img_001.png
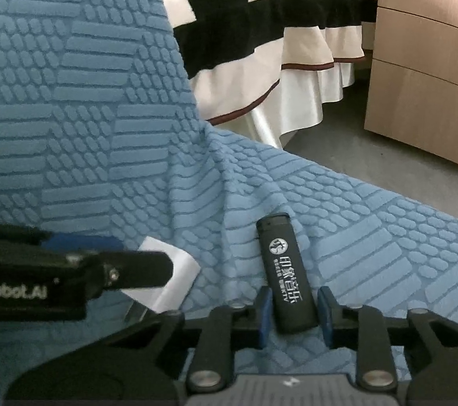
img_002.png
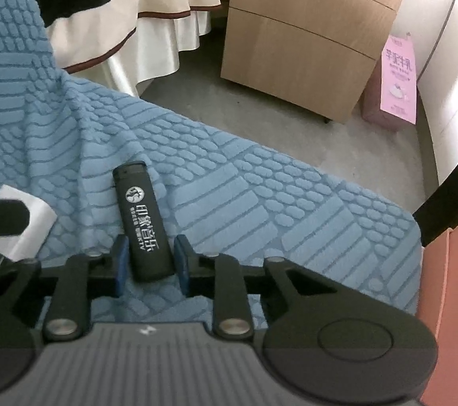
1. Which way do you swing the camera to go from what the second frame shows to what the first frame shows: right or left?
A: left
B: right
A: left
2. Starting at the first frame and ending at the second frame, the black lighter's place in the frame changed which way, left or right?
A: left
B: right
A: left
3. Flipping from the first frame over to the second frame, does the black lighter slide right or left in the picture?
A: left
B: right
A: left
